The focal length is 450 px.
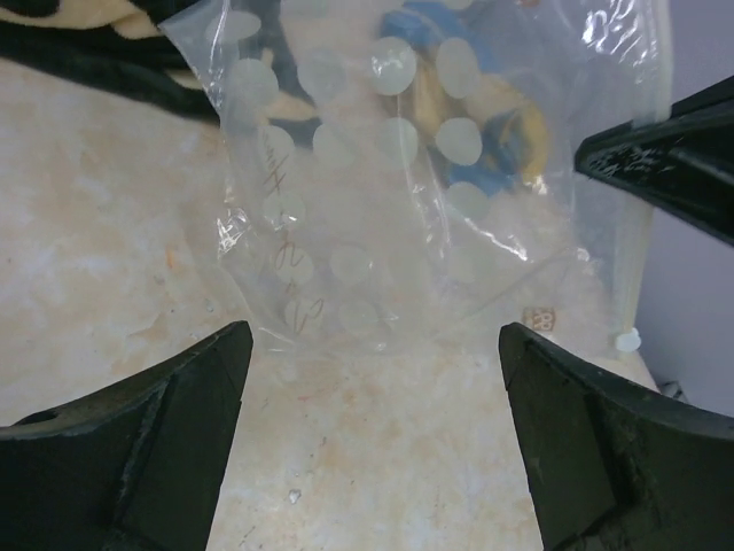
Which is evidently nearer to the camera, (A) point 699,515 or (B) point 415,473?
(A) point 699,515

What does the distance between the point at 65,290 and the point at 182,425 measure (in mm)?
231

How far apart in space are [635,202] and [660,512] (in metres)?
0.195

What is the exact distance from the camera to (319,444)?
1.089 feet

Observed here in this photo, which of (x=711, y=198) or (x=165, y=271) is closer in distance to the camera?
(x=711, y=198)

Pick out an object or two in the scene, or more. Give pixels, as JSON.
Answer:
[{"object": "bag", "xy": [390, 195]}]

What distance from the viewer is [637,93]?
0.186m

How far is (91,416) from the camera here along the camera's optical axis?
0.247ft

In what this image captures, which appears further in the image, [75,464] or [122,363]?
[122,363]

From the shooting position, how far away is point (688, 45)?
60.2 cm

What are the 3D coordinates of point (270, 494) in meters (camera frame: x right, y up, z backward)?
(-0.069, -0.146, -0.298)

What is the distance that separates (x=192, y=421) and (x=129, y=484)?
0.086ft

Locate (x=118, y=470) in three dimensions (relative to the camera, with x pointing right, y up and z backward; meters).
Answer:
(-0.043, -0.032, -0.074)

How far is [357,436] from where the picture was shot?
0.352m

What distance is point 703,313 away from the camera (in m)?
0.659

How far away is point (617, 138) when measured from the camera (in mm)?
188

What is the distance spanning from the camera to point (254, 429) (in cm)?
30.9

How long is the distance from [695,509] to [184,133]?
394mm
